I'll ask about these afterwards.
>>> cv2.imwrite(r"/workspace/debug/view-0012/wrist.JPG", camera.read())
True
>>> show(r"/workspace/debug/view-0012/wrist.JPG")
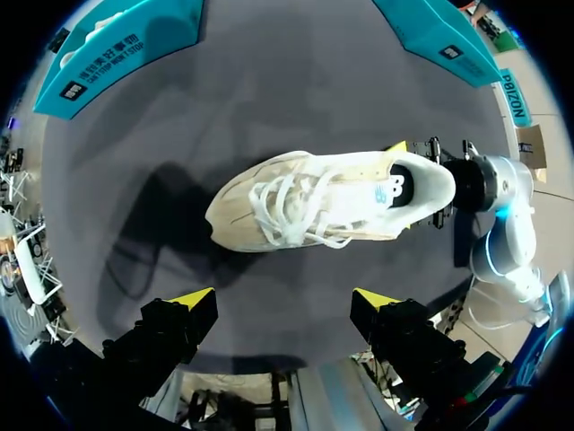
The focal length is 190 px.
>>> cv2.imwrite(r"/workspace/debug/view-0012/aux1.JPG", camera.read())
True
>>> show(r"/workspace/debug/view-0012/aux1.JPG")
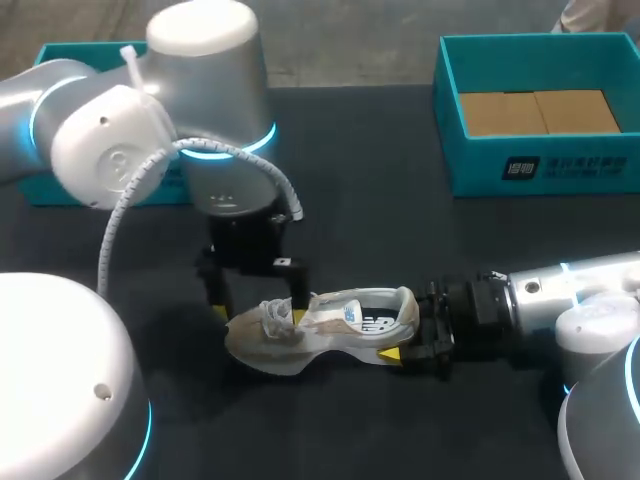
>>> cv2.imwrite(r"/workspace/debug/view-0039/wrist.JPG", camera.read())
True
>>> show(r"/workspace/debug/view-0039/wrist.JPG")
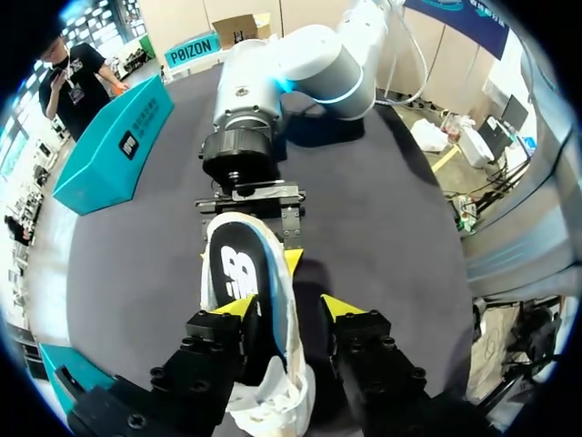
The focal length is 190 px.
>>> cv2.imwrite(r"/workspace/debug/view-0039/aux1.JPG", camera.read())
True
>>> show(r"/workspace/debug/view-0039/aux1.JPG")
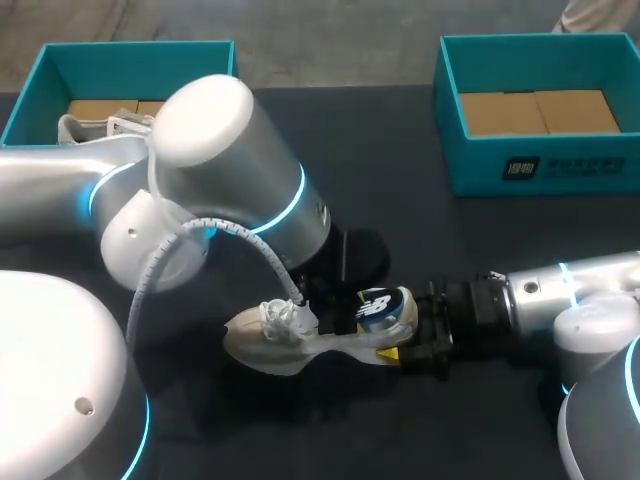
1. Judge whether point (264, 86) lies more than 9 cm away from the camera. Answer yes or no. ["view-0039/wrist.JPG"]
yes
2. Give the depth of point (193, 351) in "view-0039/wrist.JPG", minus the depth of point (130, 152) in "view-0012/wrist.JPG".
-14.5 cm
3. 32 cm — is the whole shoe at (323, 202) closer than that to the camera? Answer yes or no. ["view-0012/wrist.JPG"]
yes
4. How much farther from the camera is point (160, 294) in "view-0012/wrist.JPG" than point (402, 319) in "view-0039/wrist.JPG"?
4.5 cm
